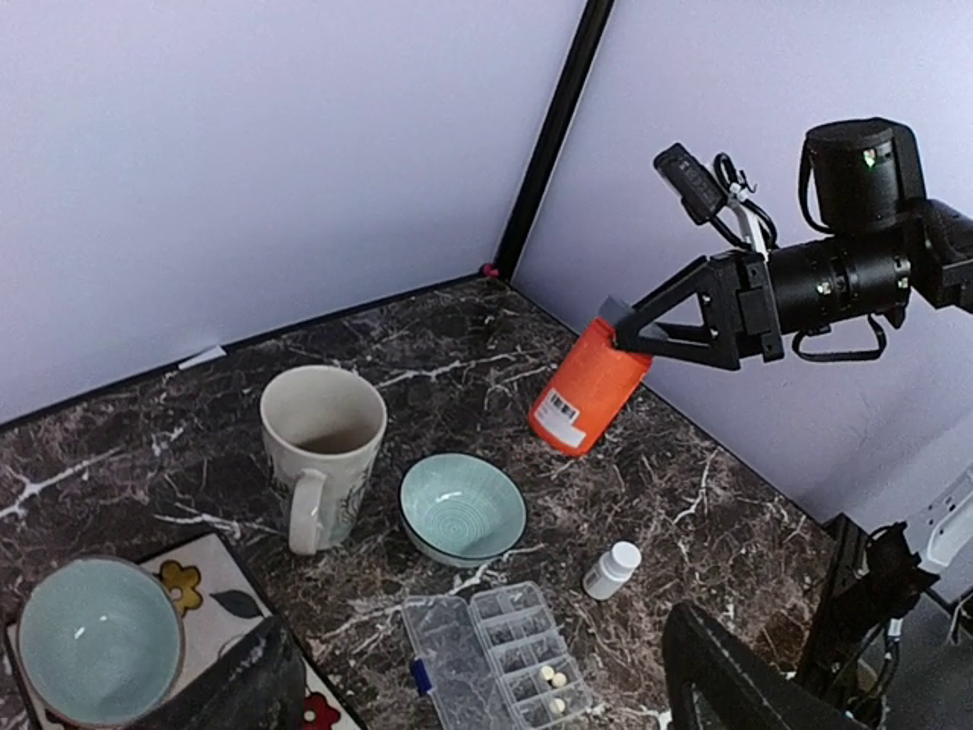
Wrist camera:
How distant is the mug @ [323, 414] from the gripper fingertips (meters)? Tell me briefly.
Measured at the fingertips, my distance to the mug @ [323, 414] is 0.335 m.
Do you need to move left to be aligned with the orange bottle @ [596, 379]? Reply YES or NO.
NO
How far away is the pale green bowl @ [464, 510] from the hand's fingertips (meters)? Tell me briefly.
The distance separating the pale green bowl @ [464, 510] from the fingertips is 0.386 m.
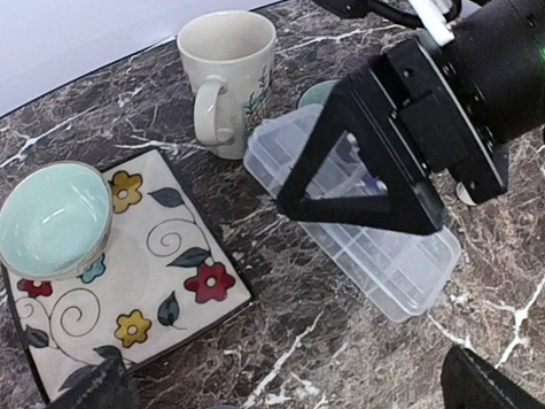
How distant is the bowl @ [53, 225] from the gripper fingertips (meters)? Tell me briefly.
Measured at the fingertips, my distance to the bowl @ [53, 225] is 0.321 m.
Do you need to move left to be aligned with the white mug @ [226, 47]? Reply YES or NO.
YES
How far away is the square flowered tray @ [165, 283] from the hand's fingertips (meters)? Tell me briefly.
The distance separating the square flowered tray @ [165, 283] from the fingertips is 0.264 m.
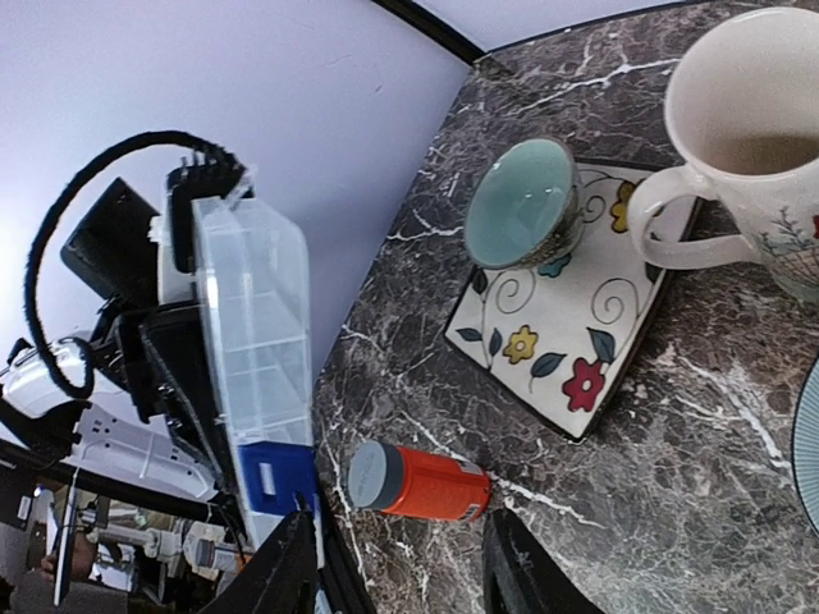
How distant is the tall patterned mug @ [744, 88] from the gripper fingertips (meters)? Tell me briefly.
Measured at the fingertips, my distance to the tall patterned mug @ [744, 88] is 0.228 m.
Do you need to move left to be aligned with the square flowered tray @ [553, 329]? Reply YES or NO.
NO
